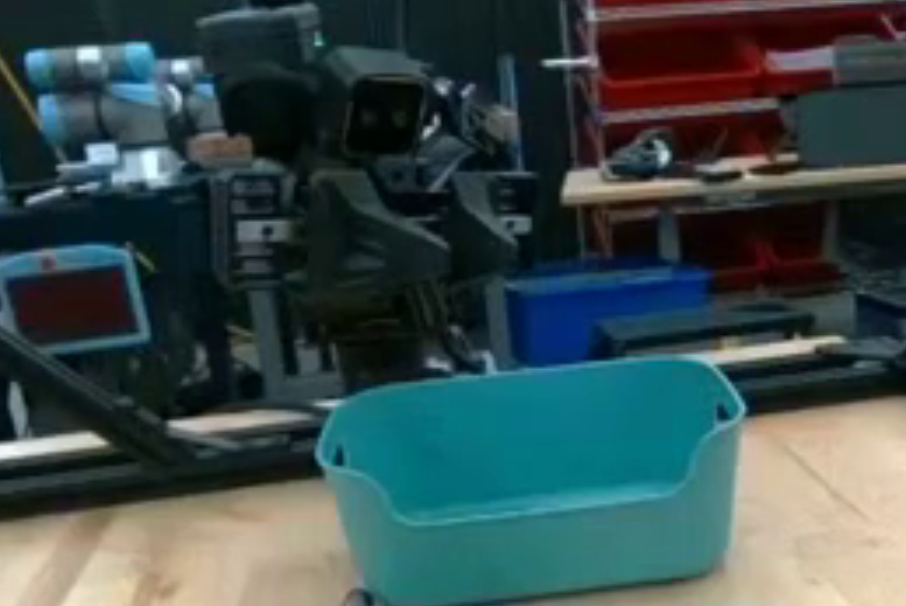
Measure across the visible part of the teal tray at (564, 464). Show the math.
Real size ~ 18.3 cm
Edges: (342, 506), (735, 462)
Size in the image = sqrt((735 - 342)**2 + (506 - 462)**2) = 395 px
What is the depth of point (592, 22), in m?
3.482
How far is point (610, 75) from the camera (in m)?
3.559
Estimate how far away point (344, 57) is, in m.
0.587
